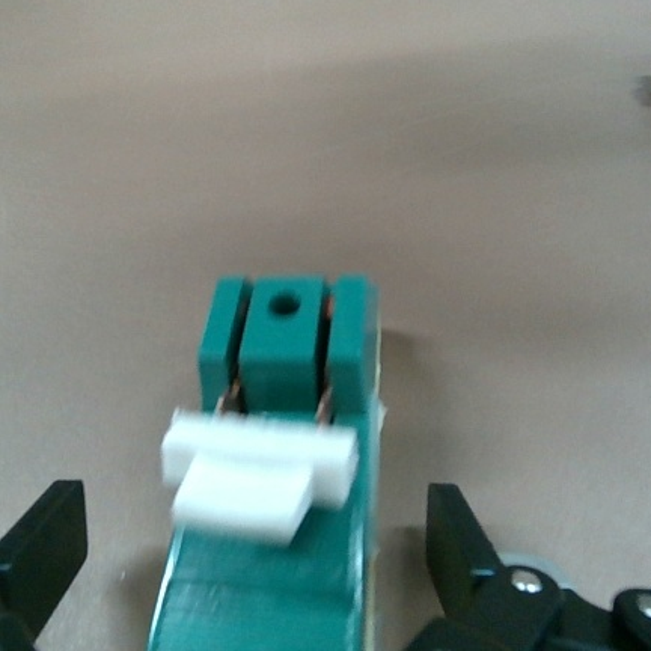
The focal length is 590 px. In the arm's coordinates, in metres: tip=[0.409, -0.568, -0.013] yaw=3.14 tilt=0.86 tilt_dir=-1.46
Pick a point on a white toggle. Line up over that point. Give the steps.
White toggle: pixel (255, 473)
Spot straight below the gripper: (255, 516)
Gap right in the picture ~ 0.010 m
Gap up in the picture ~ -0.013 m (as if seen from straight overhead; perspective puts the point's pixel above the landing spot)
Picture right, in the arm's axes = (cos(yaw), sin(yaw)) = (cos(3.14), sin(3.14)) = (-1.000, 0.002)
Picture up, in the arm's axes = (-sin(yaw), cos(yaw)) = (-0.002, -1.000)
Move = gap right * picture right + gap up * picture up = 0.010 * (-1.000, 0.002) + (-0.013) * (-0.002, -1.000) = (-0.010, 0.013) m
Target = tip + move = (0.409, -0.568) + (-0.010, 0.013) = (0.399, -0.555) m
Distance to move = sqrt((-0.010)**2 + 0.013**2) = 0.016 m
Already lined up (within 0.02 m)? 0.016 < 0.02, so yes
